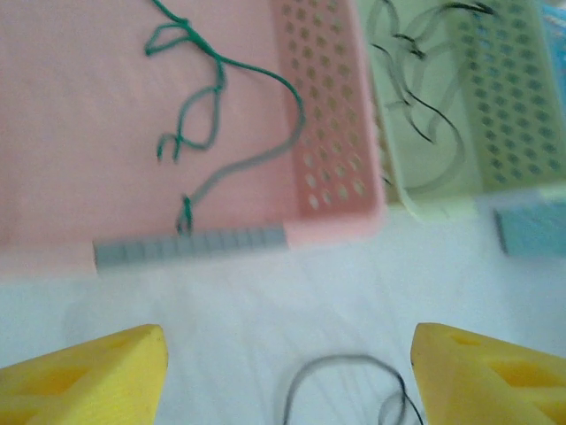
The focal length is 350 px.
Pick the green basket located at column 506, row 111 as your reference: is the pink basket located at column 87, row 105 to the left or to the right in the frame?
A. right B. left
B.
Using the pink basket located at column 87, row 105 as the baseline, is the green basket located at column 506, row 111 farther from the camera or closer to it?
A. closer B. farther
B.
